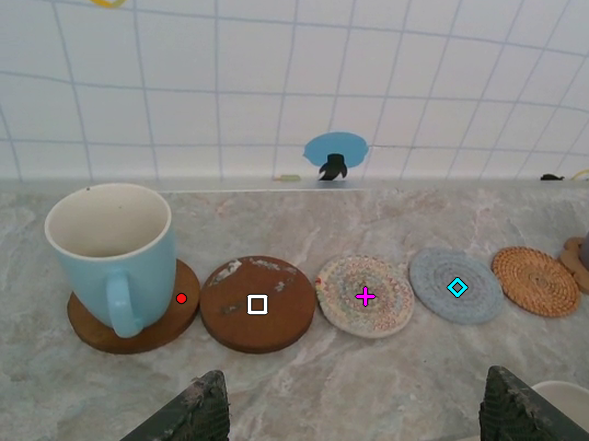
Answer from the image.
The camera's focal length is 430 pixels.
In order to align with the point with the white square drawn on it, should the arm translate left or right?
To grasp the point with the white square drawn on it, the jaws have to slide left.
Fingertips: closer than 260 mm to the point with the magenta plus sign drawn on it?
no
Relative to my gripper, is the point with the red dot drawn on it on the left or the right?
To reach the point with the red dot drawn on it, the hand has to go left.
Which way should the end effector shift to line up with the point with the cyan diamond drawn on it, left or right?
The lateral correction needed for the point with the cyan diamond drawn on it is to the right.
